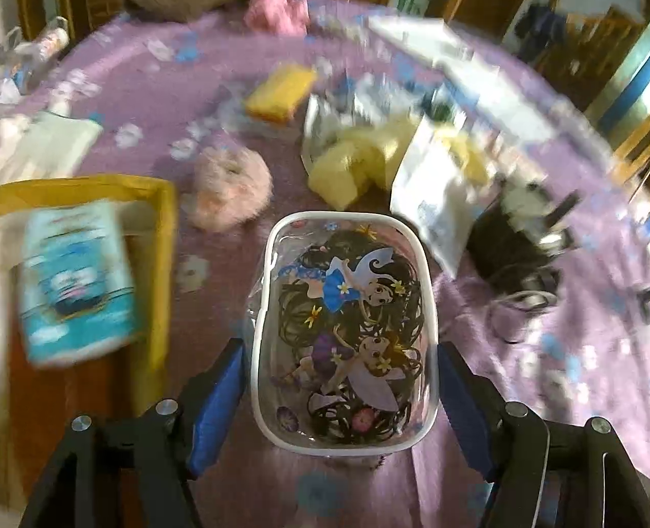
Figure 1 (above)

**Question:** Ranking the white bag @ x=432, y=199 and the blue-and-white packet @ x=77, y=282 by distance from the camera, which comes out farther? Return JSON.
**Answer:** {"estimate": "white bag"}

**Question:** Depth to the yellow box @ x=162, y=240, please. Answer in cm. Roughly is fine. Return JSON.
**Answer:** {"estimate_cm": 12}

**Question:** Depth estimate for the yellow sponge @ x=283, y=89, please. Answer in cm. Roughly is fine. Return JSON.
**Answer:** {"estimate_cm": 22}

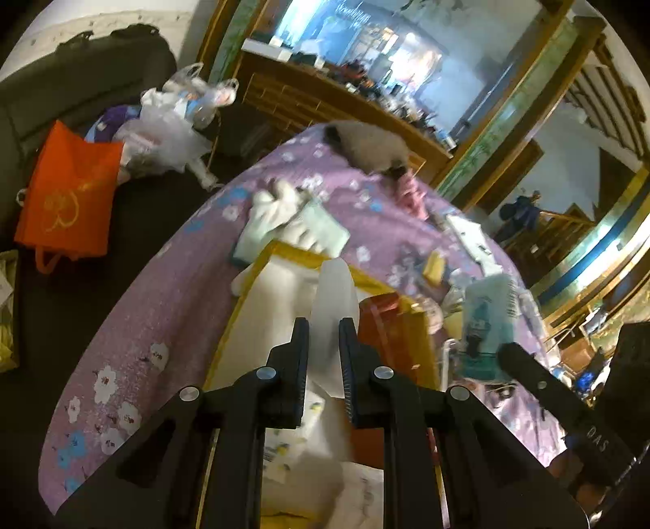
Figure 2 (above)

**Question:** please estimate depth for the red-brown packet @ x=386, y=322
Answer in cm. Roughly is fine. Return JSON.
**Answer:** {"estimate_cm": 21}

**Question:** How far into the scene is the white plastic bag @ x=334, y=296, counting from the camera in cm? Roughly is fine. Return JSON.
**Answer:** {"estimate_cm": 12}

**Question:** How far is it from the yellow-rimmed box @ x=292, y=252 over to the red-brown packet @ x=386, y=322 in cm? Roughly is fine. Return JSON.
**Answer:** {"estimate_cm": 10}

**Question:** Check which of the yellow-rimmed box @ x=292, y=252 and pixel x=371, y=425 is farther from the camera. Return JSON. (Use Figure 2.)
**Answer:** {"estimate": "yellow-rimmed box @ x=292, y=252"}

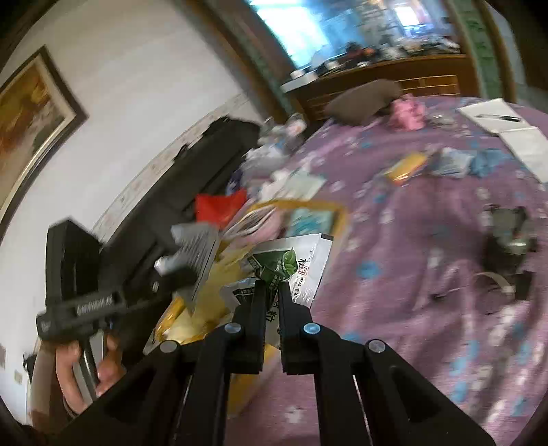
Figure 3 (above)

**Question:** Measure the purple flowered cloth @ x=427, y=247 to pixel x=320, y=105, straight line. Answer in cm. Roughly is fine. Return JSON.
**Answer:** {"estimate_cm": 127}

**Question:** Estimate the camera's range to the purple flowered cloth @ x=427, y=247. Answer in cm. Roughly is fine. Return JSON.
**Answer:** {"estimate_cm": 19}

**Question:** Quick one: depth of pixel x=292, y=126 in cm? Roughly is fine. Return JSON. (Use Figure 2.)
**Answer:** {"estimate_cm": 105}

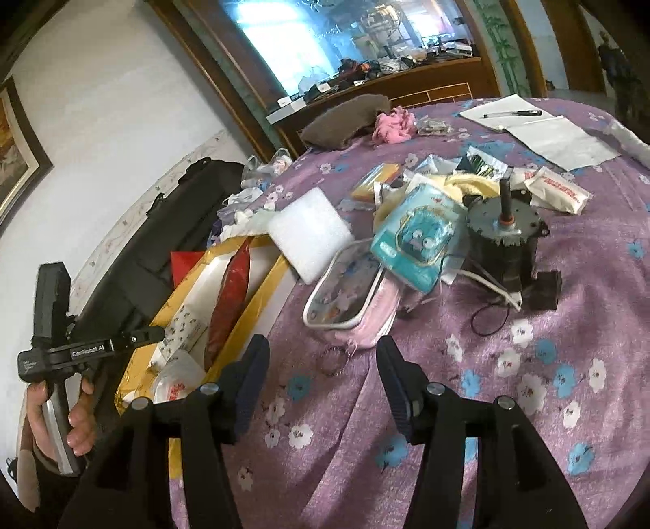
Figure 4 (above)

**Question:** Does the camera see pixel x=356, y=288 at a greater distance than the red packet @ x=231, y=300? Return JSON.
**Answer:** {"estimate": false}

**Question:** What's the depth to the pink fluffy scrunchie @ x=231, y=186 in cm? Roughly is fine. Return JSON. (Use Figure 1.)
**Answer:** {"estimate_cm": 16}

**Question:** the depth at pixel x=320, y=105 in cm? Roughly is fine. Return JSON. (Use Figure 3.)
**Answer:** {"estimate_cm": 115}

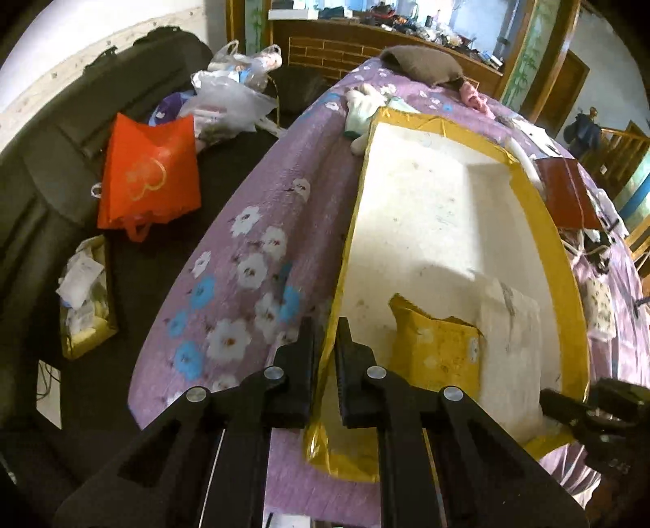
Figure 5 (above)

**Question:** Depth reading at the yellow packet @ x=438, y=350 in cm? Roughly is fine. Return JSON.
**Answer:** {"estimate_cm": 10}

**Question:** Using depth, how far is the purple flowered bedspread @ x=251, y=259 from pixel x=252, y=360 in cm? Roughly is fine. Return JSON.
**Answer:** {"estimate_cm": 6}

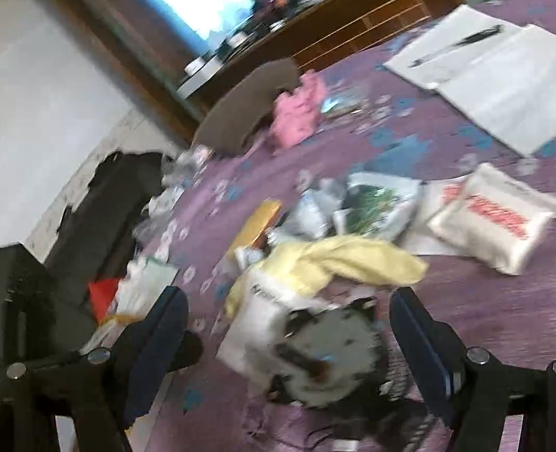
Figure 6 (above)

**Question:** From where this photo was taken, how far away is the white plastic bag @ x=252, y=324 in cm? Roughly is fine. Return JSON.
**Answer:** {"estimate_cm": 22}

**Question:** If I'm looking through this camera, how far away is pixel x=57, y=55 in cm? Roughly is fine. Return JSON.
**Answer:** {"estimate_cm": 129}

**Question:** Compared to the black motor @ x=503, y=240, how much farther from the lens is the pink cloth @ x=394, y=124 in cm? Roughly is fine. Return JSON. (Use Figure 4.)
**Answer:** {"estimate_cm": 30}

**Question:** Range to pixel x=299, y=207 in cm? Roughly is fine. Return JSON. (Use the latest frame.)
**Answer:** {"estimate_cm": 28}

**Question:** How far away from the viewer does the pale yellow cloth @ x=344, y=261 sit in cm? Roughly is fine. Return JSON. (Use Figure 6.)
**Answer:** {"estimate_cm": 21}

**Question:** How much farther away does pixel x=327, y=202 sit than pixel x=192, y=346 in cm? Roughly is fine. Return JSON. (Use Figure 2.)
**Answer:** {"estimate_cm": 21}

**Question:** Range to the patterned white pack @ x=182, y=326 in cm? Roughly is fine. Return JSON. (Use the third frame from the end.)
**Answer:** {"estimate_cm": 28}

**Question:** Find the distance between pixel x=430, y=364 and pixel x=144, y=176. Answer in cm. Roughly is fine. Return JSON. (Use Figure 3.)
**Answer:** {"estimate_cm": 146}

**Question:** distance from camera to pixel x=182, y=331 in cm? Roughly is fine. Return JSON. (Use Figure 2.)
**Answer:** {"estimate_cm": 15}

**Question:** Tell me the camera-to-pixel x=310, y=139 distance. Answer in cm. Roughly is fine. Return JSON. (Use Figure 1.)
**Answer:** {"estimate_cm": 20}

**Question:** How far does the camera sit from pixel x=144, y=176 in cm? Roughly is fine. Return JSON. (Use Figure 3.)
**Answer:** {"estimate_cm": 113}

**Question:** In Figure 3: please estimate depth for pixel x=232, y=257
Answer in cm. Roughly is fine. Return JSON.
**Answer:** {"estimate_cm": 29}

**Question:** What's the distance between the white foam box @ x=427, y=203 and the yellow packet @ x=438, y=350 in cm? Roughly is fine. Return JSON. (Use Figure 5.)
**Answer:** {"estimate_cm": 12}

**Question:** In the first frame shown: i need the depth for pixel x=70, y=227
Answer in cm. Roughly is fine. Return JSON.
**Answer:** {"estimate_cm": 11}

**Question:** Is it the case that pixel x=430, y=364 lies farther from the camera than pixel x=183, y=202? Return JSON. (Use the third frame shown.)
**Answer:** {"estimate": false}

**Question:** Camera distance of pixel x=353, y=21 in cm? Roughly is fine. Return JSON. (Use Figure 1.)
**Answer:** {"estimate_cm": 38}

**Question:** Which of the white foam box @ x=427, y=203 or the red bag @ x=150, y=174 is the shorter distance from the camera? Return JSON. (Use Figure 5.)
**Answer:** {"estimate": "white foam box"}

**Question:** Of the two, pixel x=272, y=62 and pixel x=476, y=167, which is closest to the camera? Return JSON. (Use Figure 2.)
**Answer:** {"estimate": "pixel x=272, y=62"}

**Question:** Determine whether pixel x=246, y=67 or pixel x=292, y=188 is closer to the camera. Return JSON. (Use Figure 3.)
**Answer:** {"estimate": "pixel x=292, y=188"}

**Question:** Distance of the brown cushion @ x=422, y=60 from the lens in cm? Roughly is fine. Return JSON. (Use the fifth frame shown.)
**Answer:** {"estimate_cm": 38}

